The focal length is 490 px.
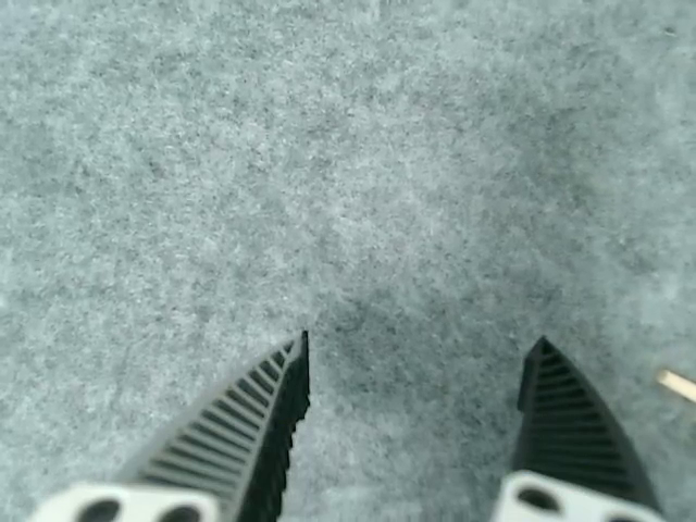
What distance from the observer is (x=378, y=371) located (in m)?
0.147

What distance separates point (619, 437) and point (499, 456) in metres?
0.065

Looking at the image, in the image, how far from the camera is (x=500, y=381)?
147mm

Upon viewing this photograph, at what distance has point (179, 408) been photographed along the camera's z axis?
5.73 inches

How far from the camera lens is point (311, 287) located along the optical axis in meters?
0.149

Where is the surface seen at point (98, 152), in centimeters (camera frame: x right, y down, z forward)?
(-7.6, -3.4, 15.3)

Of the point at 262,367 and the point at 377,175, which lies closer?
the point at 262,367

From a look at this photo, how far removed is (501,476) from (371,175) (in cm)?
9.8

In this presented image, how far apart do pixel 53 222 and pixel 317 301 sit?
84mm

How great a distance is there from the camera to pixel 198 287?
0.489ft

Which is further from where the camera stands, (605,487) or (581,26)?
(581,26)

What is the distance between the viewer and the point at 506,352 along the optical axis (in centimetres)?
14.8

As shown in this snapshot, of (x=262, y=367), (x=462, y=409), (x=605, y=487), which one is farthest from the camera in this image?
(x=462, y=409)

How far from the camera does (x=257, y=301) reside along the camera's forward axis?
14.9 cm

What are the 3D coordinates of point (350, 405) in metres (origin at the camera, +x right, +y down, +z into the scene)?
(0.001, 0.042, 0.146)

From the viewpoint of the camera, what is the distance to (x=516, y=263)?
15.1 centimetres

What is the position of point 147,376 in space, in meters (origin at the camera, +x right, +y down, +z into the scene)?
(-0.059, 0.034, 0.146)

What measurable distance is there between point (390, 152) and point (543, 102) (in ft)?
0.167

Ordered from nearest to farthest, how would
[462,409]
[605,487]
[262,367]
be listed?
1. [605,487]
2. [262,367]
3. [462,409]

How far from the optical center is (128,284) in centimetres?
14.9

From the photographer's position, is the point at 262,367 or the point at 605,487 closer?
the point at 605,487

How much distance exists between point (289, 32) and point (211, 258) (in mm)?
76

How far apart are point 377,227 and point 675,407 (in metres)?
0.104
